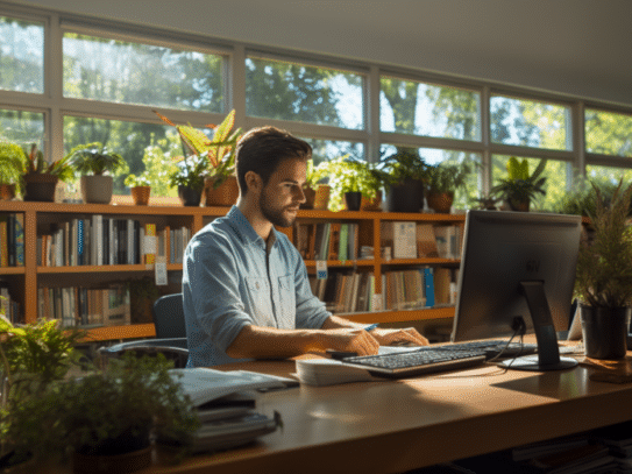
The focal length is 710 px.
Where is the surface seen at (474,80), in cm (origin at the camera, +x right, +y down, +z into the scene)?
(125, -123, 556)

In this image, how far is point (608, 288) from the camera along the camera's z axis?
1816 mm

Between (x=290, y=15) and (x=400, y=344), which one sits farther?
(x=290, y=15)

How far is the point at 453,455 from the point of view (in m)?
1.17

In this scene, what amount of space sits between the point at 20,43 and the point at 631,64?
4.78 metres

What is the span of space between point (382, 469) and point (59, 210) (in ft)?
8.88

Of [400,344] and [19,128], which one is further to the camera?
[19,128]

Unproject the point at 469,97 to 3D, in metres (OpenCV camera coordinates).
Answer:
(1.23, -1.12, 5.62)

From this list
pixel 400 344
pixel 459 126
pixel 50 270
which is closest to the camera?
pixel 400 344

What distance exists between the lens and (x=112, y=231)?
3.63m

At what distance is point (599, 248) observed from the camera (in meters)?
1.83

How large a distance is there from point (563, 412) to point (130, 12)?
3.59 metres

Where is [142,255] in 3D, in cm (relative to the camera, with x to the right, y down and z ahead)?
(-89, 10, 368)

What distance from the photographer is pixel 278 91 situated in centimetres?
480

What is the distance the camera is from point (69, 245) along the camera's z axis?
3515 millimetres

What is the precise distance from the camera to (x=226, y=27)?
14.5 ft

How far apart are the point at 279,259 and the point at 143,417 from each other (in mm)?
1528

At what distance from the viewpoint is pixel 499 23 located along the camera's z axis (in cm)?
510

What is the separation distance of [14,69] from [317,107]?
1928mm

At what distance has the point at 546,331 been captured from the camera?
68.8 inches

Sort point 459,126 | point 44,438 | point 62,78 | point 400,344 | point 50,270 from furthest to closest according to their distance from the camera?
point 459,126, point 62,78, point 50,270, point 400,344, point 44,438

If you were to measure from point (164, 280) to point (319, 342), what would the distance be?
1978mm

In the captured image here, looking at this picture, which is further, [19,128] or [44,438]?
[19,128]
